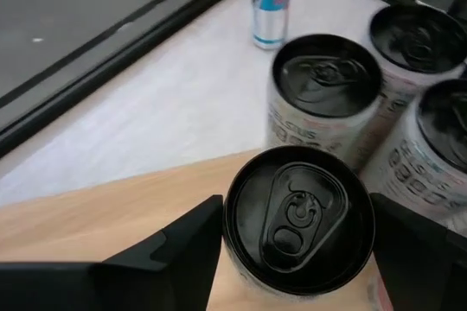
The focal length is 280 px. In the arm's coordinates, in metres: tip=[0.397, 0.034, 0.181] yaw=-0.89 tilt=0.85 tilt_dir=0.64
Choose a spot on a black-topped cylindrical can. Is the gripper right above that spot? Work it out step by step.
Black-topped cylindrical can: at (297, 215)
Spot straight below the gripper: (289, 207)
Gap right in the picture ≈ 0.001 m
Gap up in the picture ≈ -0.006 m
Picture right, in the arm's axes = (cos(yaw), sin(yaw)) = (cos(-0.89), sin(-0.89)) = (0.629, -0.777)
Picture up, in the arm's axes = (-sin(yaw), cos(yaw)) = (0.777, 0.629)
Move = gap right · picture right + gap up · picture up = 0.001 · (0.629, -0.777) + (-0.006) · (0.777, 0.629) = (-0.004, -0.005) m
Target = tip + move = (0.397, 0.034) + (-0.004, -0.005) = (0.393, 0.029) m
Distance to move = √((-0.004)² + (-0.005)²) = 0.006 m
Lined up (within 0.02 m)? 0.006 < 0.02, so yes
